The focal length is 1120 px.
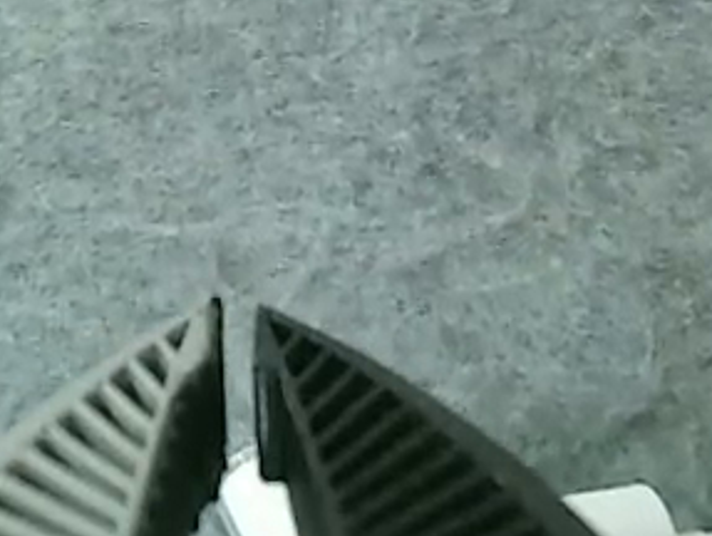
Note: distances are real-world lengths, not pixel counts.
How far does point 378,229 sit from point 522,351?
4.9 cm

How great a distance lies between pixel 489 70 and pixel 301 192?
0.218 ft

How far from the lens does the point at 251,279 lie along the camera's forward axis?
0.938 feet

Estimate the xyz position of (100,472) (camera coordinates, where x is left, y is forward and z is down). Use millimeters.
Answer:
(23, 103, 18)

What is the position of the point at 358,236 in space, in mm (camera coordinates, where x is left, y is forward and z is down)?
(-1, 290, -8)

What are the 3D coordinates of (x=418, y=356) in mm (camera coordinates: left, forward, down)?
(-15, 279, 22)

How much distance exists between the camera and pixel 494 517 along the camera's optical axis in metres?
0.098

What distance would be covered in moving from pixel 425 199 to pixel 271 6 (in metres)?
0.087

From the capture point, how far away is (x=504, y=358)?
272 millimetres

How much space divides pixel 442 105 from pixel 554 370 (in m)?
0.084

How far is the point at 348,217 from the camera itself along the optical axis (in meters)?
0.294

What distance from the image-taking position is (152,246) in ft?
0.963

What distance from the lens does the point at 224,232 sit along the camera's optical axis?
294mm

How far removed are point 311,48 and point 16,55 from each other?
91 mm

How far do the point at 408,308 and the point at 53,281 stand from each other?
0.092 meters

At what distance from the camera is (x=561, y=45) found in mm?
319

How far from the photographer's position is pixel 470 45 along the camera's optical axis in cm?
32.1

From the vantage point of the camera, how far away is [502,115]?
30.7cm
